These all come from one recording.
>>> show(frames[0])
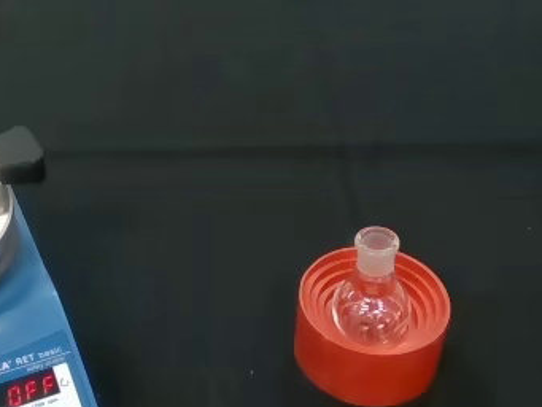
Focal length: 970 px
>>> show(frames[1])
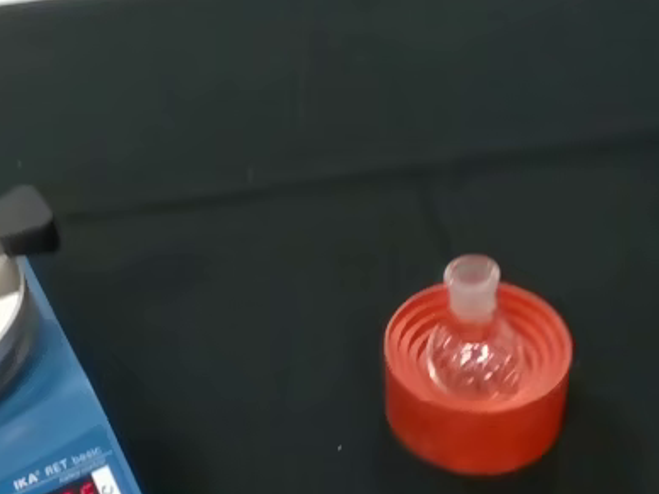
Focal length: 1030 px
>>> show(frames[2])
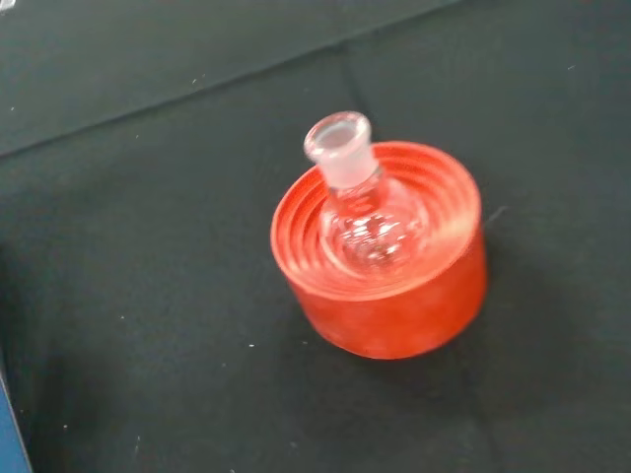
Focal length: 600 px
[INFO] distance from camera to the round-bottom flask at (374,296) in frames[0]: 61.6 centimeters
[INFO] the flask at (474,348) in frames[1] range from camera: 53.5 centimeters
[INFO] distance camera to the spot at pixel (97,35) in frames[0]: 93.1 centimeters
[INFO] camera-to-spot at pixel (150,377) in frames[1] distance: 60.1 centimeters
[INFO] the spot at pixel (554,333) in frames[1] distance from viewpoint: 54.6 centimeters
